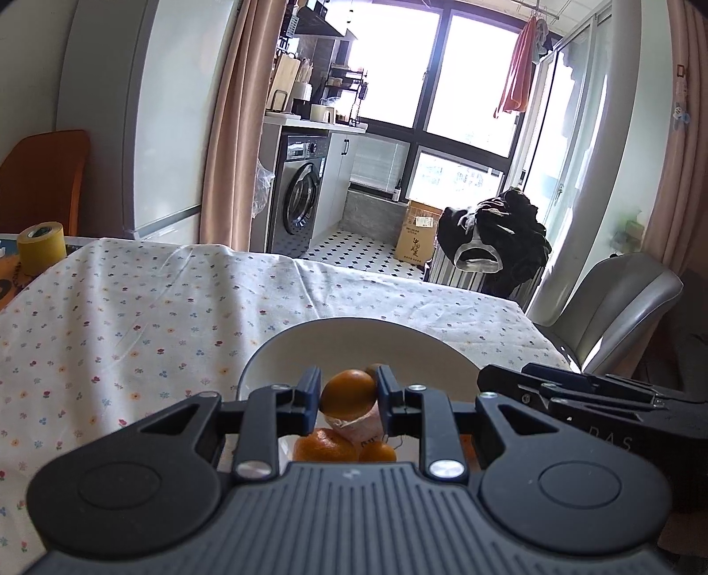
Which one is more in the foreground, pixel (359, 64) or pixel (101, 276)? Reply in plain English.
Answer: pixel (101, 276)
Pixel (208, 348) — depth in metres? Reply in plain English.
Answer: Pixel (208, 348) sits about 0.279 metres away.
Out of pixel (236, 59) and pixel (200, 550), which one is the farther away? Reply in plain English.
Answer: The farther one is pixel (236, 59).
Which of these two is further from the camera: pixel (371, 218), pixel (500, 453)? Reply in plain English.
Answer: The farther one is pixel (371, 218).
